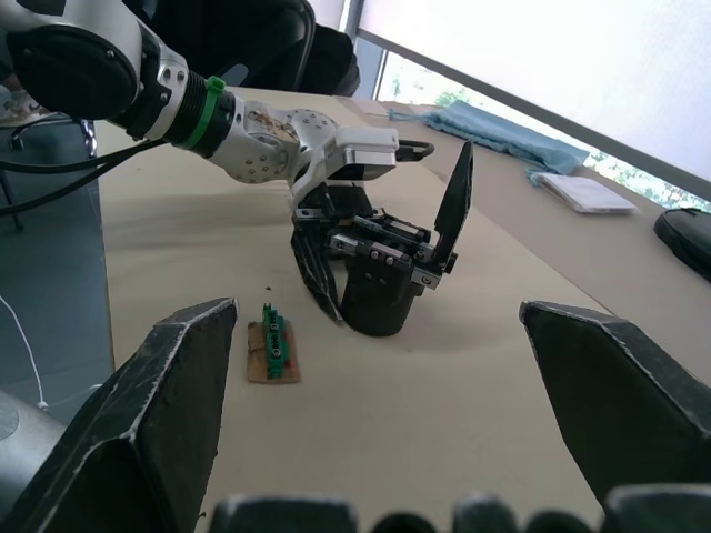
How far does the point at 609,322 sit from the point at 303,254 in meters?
0.244

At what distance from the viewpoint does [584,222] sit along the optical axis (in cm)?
54.6

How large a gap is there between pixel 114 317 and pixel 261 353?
91 millimetres

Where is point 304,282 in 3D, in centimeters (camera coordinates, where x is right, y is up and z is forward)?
(-3.8, -1.0, 31.4)

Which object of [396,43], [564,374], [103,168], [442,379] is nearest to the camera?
[564,374]

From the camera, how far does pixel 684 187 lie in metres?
0.723

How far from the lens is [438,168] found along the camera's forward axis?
0.581 metres

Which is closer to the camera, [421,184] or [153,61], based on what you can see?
[153,61]

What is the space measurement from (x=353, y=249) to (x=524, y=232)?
0.274 metres

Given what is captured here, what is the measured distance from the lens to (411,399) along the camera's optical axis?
249 millimetres

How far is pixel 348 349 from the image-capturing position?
0.274m

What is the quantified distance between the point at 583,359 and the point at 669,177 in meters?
0.843

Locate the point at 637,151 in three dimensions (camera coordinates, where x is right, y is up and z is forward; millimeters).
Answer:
(507, 214, 783)

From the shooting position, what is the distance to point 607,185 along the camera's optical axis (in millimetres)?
676

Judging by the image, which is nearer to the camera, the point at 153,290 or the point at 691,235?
the point at 153,290

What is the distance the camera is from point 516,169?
67.3 cm

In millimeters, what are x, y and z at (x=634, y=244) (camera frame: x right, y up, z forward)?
(332, 29, 518)

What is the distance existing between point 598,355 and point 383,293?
200 millimetres

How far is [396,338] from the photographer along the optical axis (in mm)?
293

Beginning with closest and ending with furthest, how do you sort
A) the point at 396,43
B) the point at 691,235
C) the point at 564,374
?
1. the point at 564,374
2. the point at 691,235
3. the point at 396,43

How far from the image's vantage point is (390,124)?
2.355 feet

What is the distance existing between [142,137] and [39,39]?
8.7 centimetres

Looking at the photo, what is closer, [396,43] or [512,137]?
[512,137]
